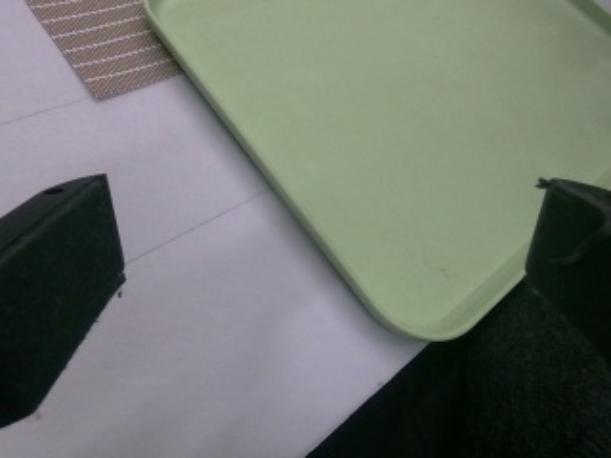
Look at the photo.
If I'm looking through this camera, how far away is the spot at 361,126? 9.8 inches from the camera.
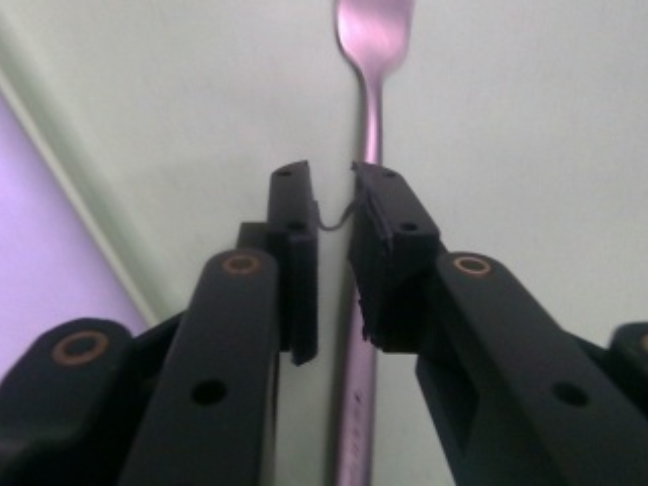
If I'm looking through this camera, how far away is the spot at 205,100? 4.8 inches from the camera.
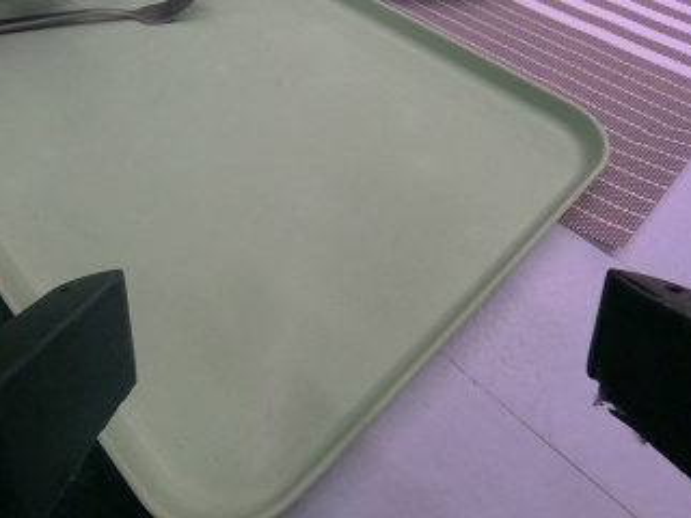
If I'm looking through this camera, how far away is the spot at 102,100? 10.2 inches from the camera.
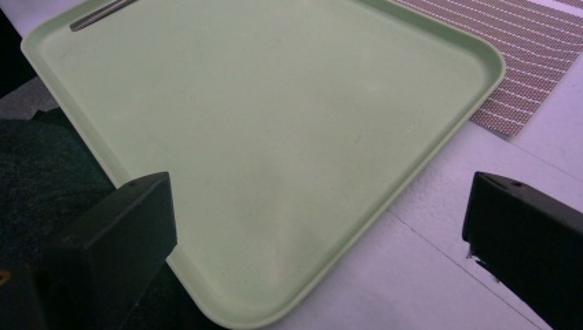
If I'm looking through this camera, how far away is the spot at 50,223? 7.0 inches from the camera.
